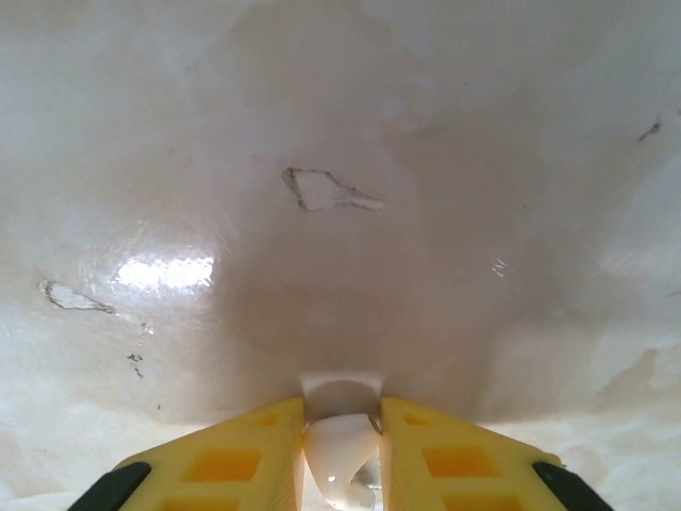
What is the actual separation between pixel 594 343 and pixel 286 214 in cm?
6.6

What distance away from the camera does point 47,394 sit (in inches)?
3.55

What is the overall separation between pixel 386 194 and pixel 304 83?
0.021 meters

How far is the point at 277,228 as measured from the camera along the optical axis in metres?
0.071

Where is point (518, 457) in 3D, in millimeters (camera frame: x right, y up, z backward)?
(28, -31, -65)

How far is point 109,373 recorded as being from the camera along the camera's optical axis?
8.7 centimetres

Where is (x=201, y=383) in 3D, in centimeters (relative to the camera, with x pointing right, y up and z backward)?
(-2.9, -2.6, -8.8)

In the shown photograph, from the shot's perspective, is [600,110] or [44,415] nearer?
[600,110]

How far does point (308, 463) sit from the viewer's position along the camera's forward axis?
0.302ft

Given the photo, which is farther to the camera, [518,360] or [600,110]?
[518,360]

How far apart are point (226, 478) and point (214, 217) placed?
4.3 centimetres

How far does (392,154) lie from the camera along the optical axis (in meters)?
0.066

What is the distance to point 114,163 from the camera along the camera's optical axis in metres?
0.066

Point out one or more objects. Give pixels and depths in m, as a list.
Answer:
- marble tabletop [329,192]: 0.068 m
- small white earbud [338,454]: 0.089 m

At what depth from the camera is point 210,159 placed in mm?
66

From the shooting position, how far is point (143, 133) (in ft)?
0.210

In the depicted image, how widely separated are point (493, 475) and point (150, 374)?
6.8 cm
